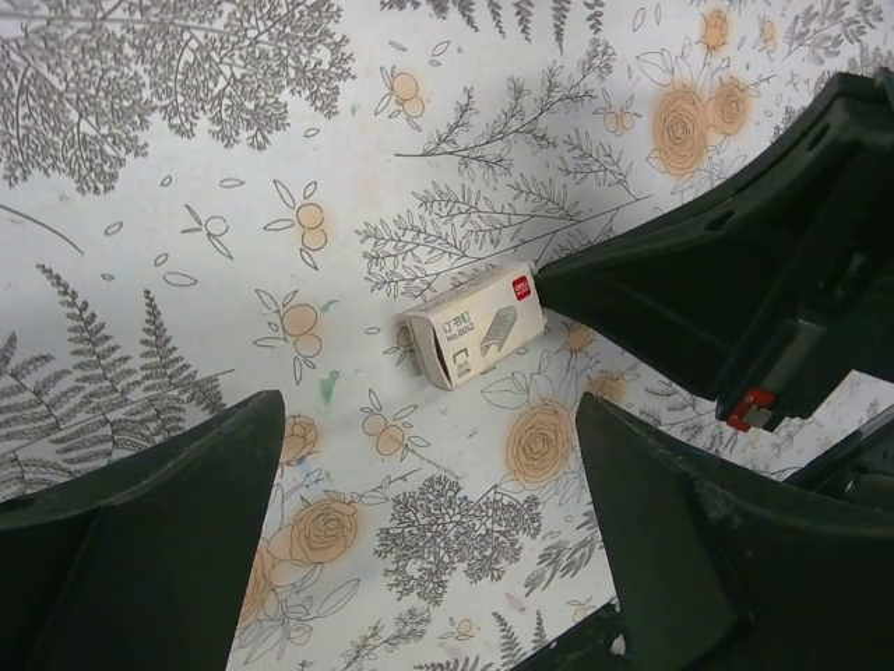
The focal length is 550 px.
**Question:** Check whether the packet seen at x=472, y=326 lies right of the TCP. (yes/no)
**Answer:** yes

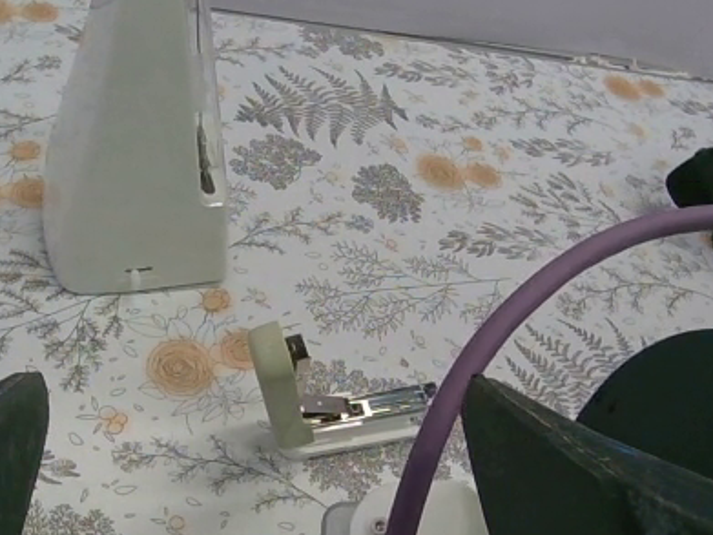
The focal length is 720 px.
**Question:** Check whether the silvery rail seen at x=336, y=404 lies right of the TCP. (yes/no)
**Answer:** yes

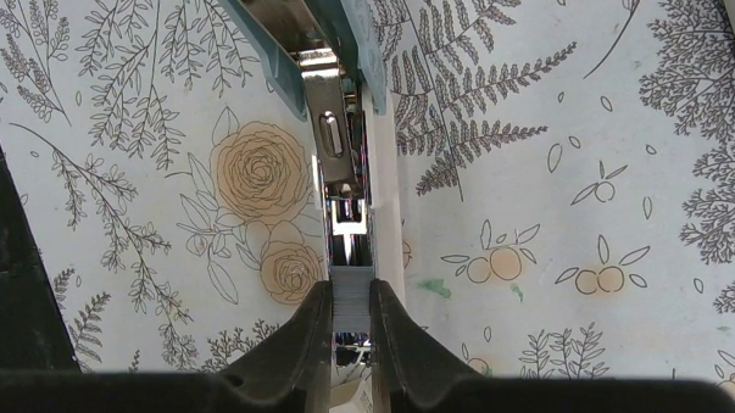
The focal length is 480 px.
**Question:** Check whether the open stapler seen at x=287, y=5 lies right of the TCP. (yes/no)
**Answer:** no

